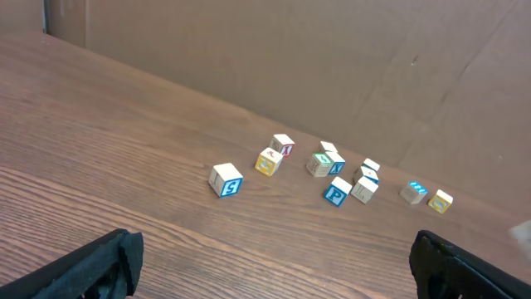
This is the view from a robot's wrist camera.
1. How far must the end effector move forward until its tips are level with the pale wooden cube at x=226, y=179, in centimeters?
21.9 centimeters
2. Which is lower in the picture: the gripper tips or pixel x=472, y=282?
Pixel x=472, y=282
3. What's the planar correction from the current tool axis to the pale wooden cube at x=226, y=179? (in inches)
Left: 2.0 inches; down: 4.4 inches
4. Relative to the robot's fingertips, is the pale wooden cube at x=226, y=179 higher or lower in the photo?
Higher
